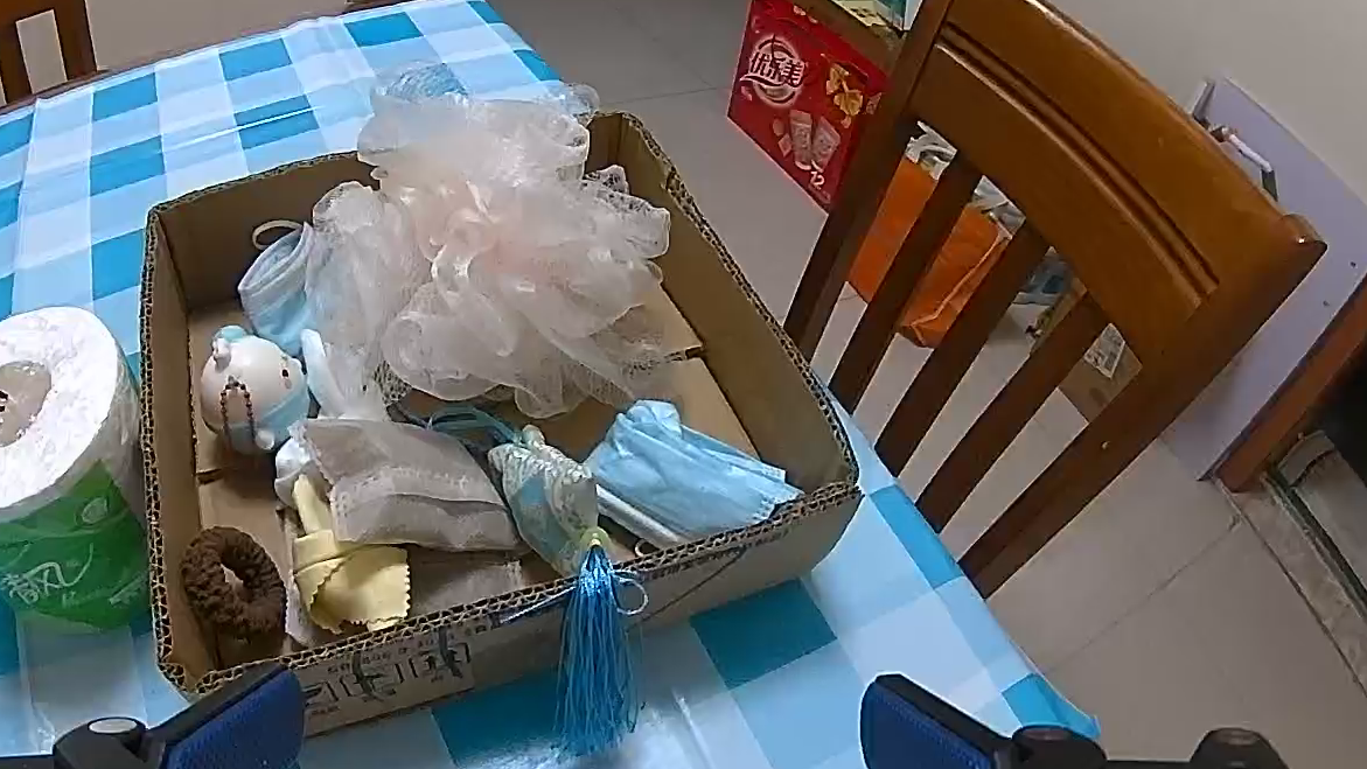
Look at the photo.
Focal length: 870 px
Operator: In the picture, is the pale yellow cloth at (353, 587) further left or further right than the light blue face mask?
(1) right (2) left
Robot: 2
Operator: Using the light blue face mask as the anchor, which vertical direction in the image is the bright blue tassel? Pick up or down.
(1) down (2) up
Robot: 1
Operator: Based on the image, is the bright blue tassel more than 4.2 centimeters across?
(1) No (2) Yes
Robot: 1
